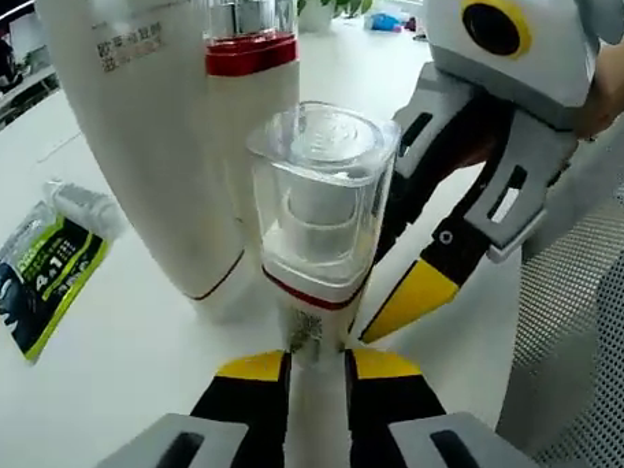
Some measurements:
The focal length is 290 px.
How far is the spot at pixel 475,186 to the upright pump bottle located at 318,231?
8.2 cm

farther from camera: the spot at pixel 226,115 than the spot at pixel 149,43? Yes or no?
Yes

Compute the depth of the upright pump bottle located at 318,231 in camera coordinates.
6.8 cm

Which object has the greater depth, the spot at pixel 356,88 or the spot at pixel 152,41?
The spot at pixel 356,88

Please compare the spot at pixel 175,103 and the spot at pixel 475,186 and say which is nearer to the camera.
The spot at pixel 175,103

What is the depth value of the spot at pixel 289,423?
11.9 cm

